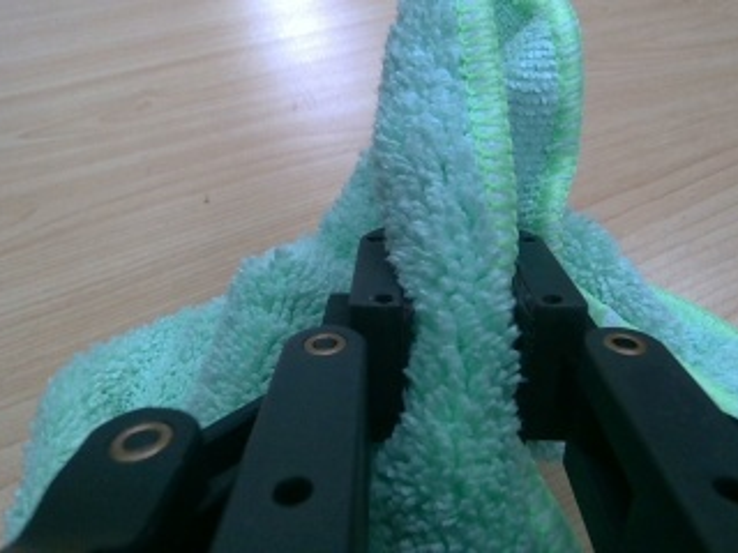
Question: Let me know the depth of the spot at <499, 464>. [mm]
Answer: 82 mm.

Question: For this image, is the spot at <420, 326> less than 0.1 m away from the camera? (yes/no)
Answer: Yes.

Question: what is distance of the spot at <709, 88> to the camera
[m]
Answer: 0.278 m.

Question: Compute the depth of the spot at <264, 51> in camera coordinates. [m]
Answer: 0.319 m.

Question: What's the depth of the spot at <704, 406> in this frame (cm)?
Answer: 5.7 cm.

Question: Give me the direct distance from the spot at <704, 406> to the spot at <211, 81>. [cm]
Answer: 30.6 cm.

